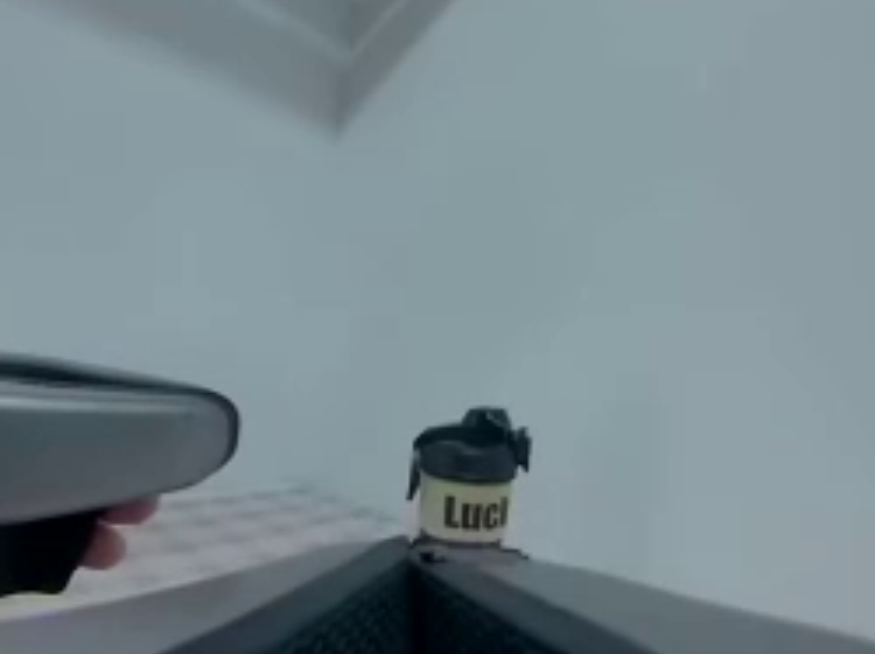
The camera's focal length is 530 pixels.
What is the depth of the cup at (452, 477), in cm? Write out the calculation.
True size ≈ 9.0 cm
Edge pixels: (411, 477), (516, 477)
Apparent size = 516 − 411 = 105 px
Depth = focal length × true size ÷ apparent size = 530 × 9.0 ÷ 105 = 45.4 cm
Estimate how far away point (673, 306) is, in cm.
58.4
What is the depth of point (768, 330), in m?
0.511
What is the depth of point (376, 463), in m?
0.835
